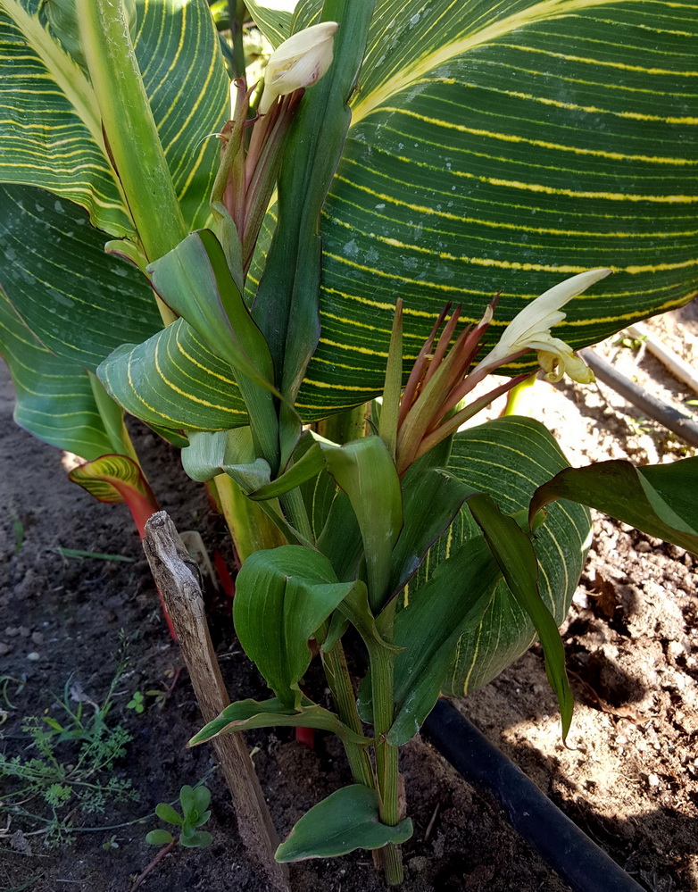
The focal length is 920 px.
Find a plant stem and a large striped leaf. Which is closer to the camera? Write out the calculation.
Plant stem: pixel (386, 753), depth ≈ 40.6 cm
Large striped leaf: pixel (555, 542), depth ≈ 46.9 cm
Depths: 40.6 < 46.9
Answer: plant stem
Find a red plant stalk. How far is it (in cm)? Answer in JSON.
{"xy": [140, 519], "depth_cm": 58.5}
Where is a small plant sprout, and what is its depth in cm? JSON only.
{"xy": [185, 820], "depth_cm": 47.0}
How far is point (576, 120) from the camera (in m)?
0.333
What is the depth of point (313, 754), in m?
0.539
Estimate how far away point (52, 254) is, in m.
0.486
